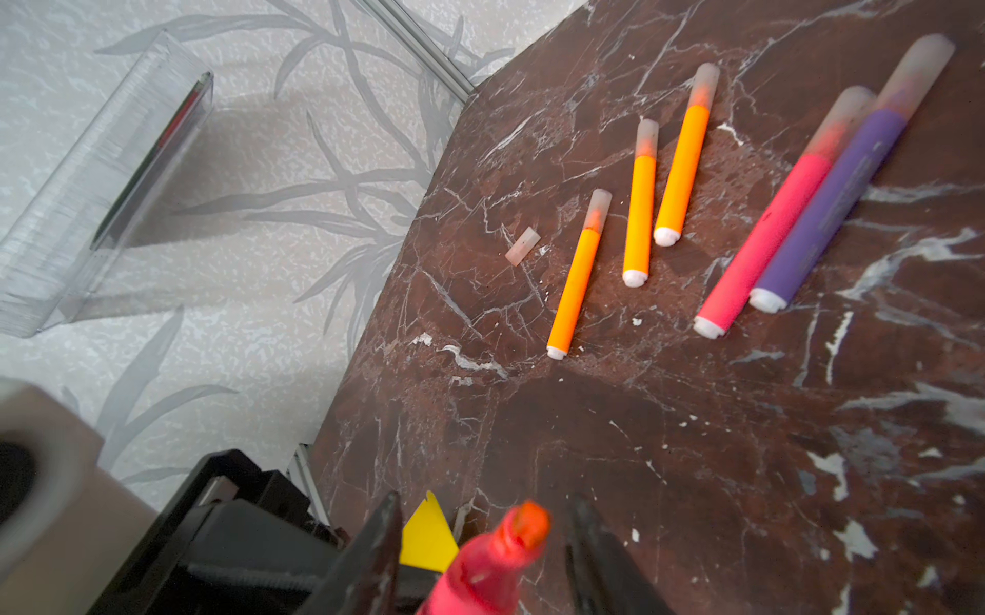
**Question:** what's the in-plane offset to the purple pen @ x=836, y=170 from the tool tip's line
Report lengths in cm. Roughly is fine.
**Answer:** 17 right, 7 up

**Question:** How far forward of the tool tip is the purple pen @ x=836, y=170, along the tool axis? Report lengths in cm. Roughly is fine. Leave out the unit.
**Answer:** 11

